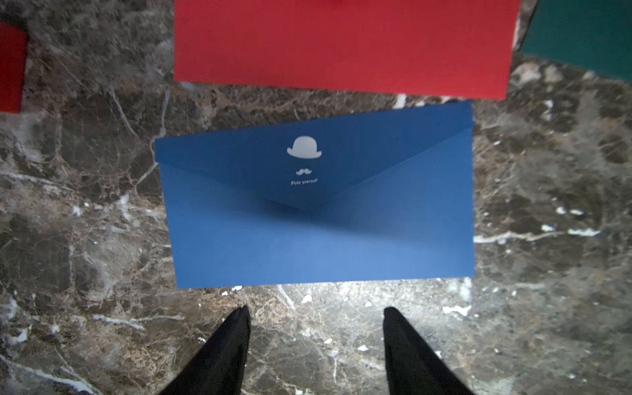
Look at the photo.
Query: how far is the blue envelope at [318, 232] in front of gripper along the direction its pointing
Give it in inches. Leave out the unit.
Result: 2.7
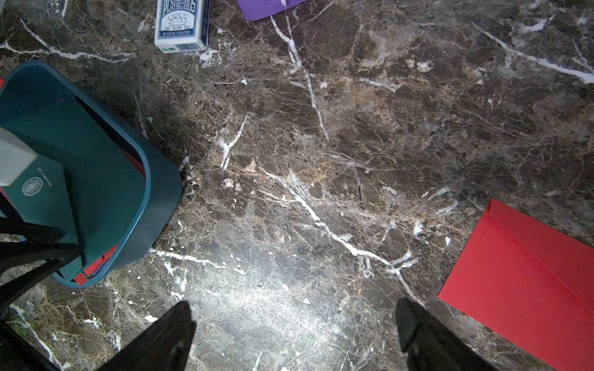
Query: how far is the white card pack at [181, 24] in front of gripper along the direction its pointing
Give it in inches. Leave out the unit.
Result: 10.2
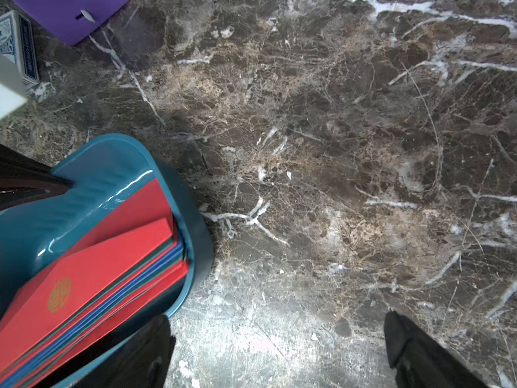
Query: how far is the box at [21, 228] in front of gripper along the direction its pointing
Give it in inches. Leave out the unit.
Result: 5.1
